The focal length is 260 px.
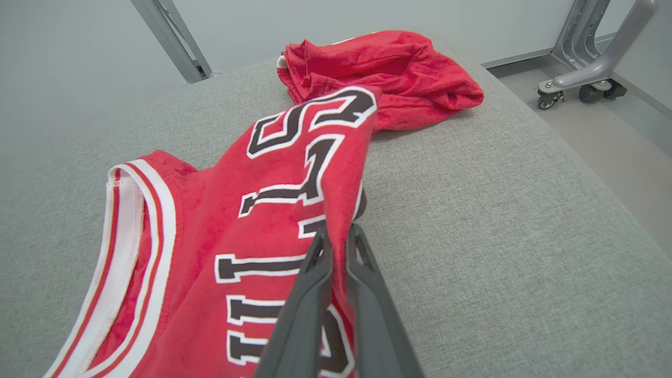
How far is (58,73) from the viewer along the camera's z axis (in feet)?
1.742

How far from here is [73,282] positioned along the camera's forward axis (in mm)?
195

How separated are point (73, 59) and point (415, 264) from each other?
2.579 ft

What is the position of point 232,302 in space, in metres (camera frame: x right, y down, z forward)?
(-0.044, 0.039, 0.109)

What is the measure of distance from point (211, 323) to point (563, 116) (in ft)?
3.231

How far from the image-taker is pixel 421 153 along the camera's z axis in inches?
8.57

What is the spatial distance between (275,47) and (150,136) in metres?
0.436

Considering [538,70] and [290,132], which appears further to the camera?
[538,70]

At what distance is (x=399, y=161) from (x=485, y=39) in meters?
0.693

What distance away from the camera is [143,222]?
0.588ft

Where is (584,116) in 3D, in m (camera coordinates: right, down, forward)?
(0.708, -0.266, 0.710)

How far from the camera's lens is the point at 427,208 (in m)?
0.190

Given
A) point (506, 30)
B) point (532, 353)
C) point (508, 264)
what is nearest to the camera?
point (532, 353)

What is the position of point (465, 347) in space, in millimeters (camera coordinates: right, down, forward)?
(72, 77, 143)

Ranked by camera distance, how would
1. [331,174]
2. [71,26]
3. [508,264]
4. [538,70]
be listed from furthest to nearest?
[538,70], [71,26], [508,264], [331,174]

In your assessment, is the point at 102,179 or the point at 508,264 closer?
the point at 508,264

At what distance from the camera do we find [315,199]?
0.322ft

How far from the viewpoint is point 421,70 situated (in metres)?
0.216

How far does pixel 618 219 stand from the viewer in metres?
0.164

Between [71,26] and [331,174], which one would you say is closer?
[331,174]

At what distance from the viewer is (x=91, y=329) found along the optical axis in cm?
15.5

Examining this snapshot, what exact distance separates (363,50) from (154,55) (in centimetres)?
58.3

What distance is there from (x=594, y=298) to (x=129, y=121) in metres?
0.478
